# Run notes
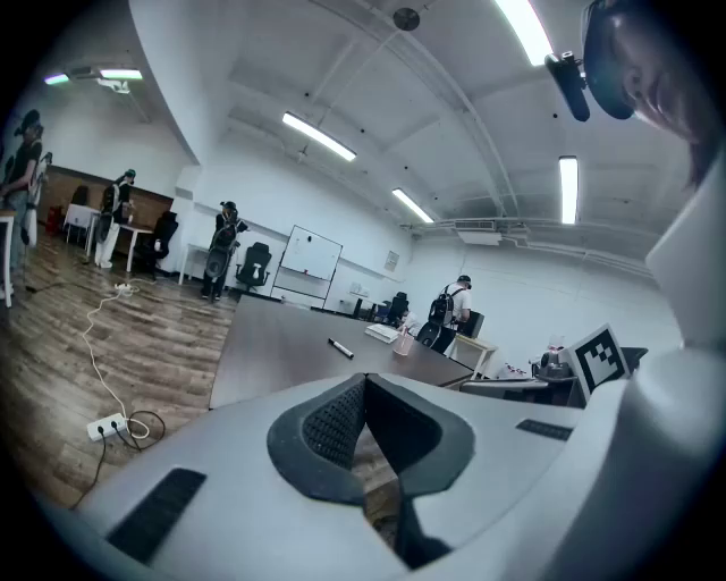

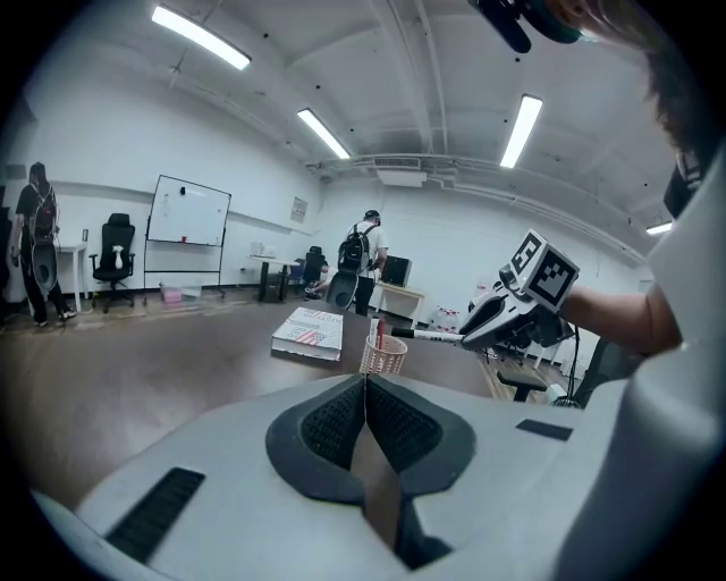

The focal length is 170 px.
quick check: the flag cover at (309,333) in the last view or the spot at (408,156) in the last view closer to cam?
the flag cover at (309,333) in the last view
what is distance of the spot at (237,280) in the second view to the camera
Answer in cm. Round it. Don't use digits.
two hundred ninety-nine centimetres
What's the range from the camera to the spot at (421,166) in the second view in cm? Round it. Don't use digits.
two hundred fifty-nine centimetres
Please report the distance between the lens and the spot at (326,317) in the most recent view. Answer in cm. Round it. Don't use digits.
fifty-nine centimetres
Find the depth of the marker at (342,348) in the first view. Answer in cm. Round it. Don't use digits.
sixty-six centimetres
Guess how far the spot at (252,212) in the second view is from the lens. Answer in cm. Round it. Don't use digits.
two hundred eighty-two centimetres
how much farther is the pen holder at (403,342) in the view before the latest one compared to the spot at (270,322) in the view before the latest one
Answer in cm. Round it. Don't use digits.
nineteen centimetres
